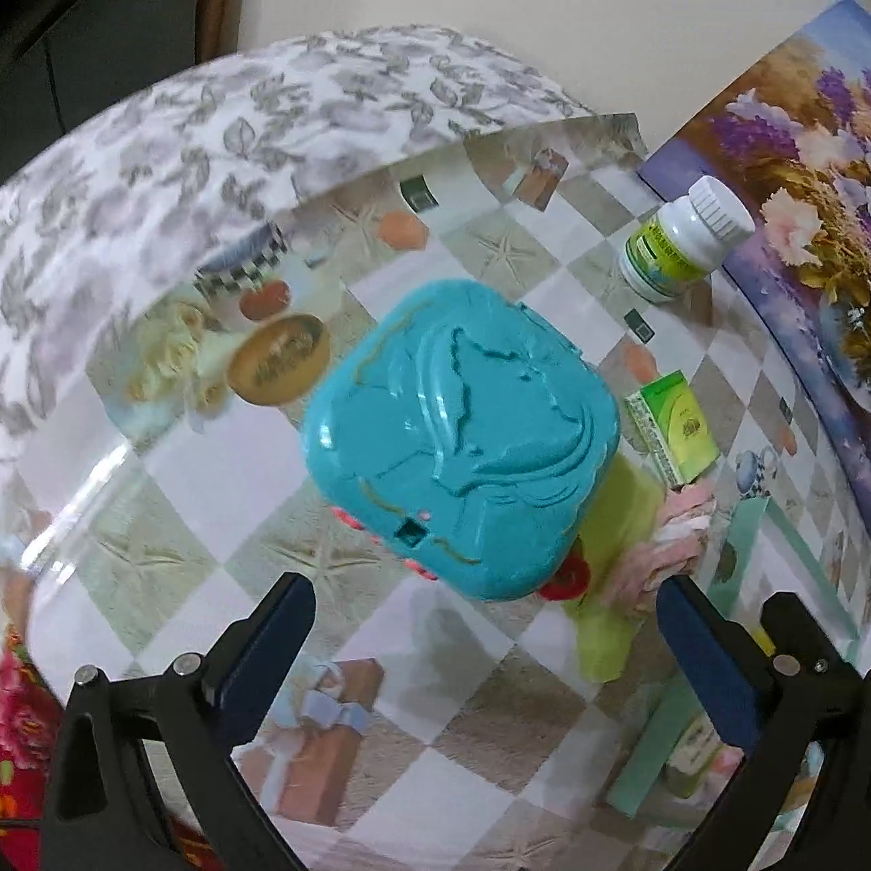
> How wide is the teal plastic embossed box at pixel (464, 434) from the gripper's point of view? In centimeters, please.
The teal plastic embossed box at pixel (464, 434): about 7.8 cm.
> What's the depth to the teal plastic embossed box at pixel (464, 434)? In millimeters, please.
About 104 mm from the camera.
